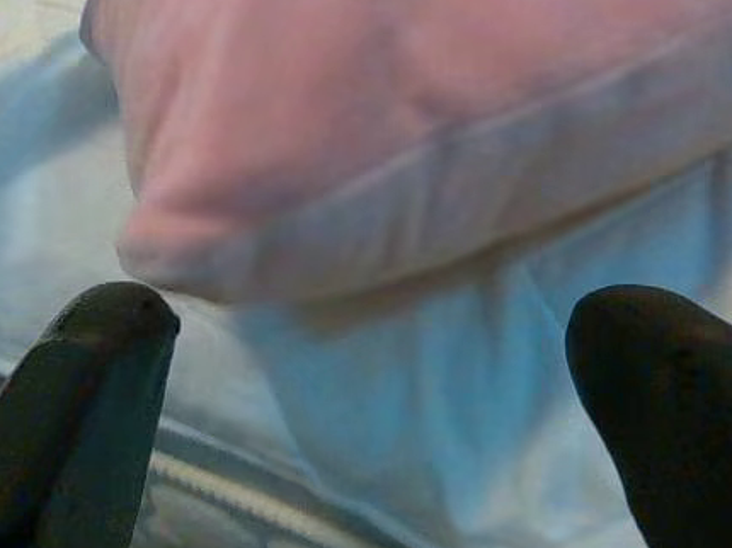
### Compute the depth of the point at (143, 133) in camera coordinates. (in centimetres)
17.6 centimetres

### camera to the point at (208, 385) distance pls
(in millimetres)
277 millimetres

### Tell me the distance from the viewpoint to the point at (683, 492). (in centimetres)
7.9 centimetres

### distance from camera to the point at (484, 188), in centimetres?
18.4 centimetres

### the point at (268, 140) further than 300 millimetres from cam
Nope

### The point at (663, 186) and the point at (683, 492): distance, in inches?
8.1 inches

